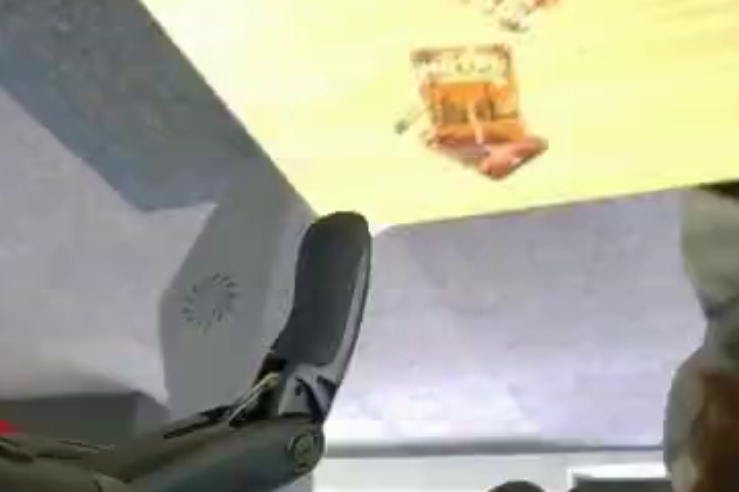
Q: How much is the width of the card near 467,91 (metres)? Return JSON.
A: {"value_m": 0.062}
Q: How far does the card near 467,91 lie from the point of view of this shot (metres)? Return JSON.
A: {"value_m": 0.512}
